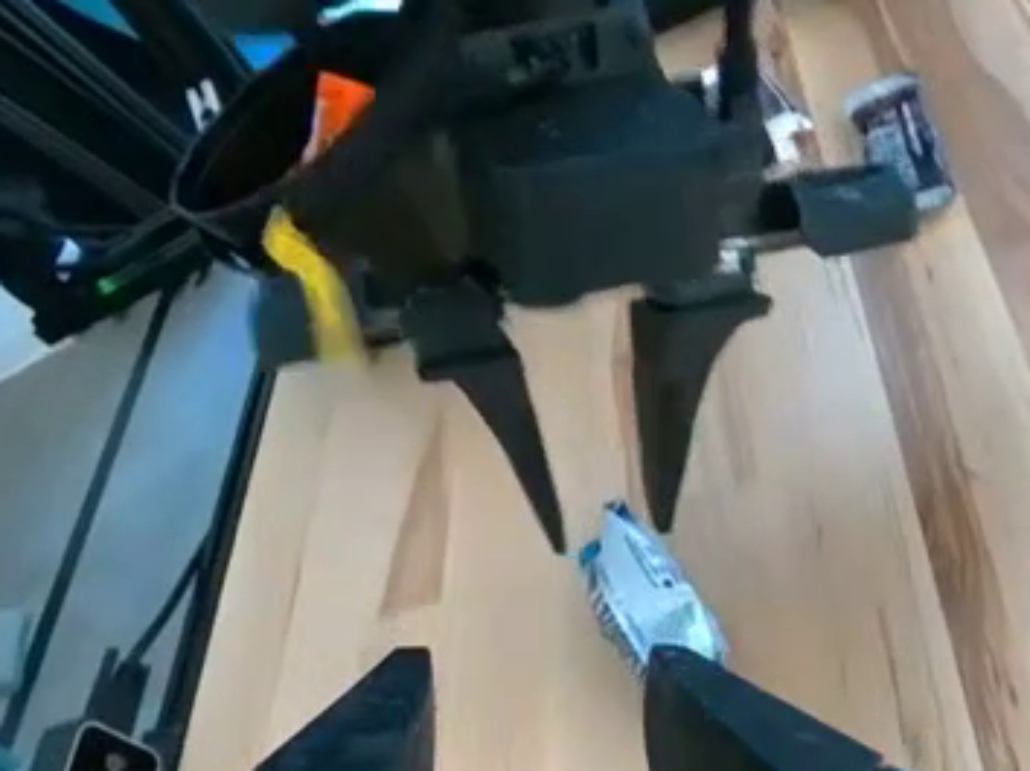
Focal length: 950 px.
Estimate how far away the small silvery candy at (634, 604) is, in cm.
32.7
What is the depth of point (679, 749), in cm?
9.2
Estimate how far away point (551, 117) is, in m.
0.21
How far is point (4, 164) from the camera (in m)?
2.70
